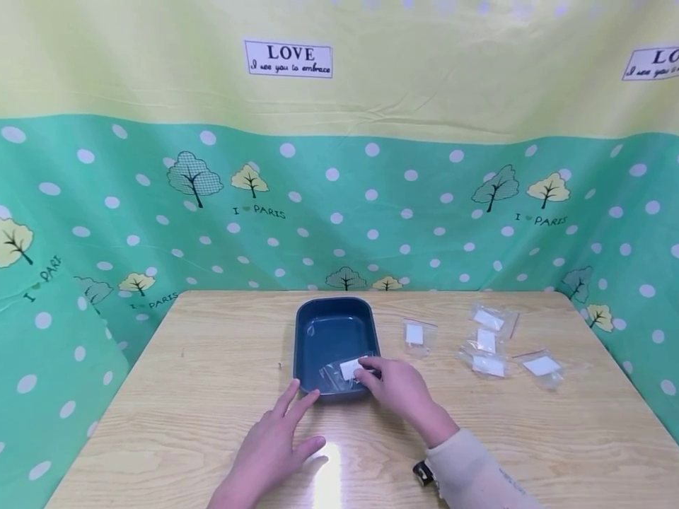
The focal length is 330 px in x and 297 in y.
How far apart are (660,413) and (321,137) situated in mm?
810

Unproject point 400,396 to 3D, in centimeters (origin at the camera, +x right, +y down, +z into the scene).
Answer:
(9.2, 23.6, 49.0)

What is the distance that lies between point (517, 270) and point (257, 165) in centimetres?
65.7

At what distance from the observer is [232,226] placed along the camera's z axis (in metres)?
0.728

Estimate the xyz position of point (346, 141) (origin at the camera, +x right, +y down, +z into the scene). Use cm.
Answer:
(1.4, -22.7, 59.7)

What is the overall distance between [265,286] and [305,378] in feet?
1.003

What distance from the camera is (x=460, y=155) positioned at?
1.991 ft

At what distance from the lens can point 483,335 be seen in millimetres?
719

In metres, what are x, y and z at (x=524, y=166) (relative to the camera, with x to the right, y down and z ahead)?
(0.369, -0.194, 0.640)

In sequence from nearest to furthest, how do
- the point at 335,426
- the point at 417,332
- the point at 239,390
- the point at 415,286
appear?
the point at 335,426 → the point at 239,390 → the point at 417,332 → the point at 415,286

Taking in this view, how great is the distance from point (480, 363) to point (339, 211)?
1.451 feet

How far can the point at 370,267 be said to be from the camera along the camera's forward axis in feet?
2.587

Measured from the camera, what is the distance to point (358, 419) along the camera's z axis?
0.585 m

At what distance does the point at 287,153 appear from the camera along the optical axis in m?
0.598

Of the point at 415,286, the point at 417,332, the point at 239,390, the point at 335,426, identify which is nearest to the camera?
the point at 335,426

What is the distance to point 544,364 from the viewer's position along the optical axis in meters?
0.648

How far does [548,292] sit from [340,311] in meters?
0.538

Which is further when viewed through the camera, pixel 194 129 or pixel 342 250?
pixel 342 250

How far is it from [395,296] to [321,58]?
0.582 m

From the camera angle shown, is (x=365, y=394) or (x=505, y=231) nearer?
(x=365, y=394)

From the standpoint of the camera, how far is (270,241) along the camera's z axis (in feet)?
2.513

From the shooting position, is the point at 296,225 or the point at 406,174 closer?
the point at 406,174

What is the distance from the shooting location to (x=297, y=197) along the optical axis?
65.8 cm
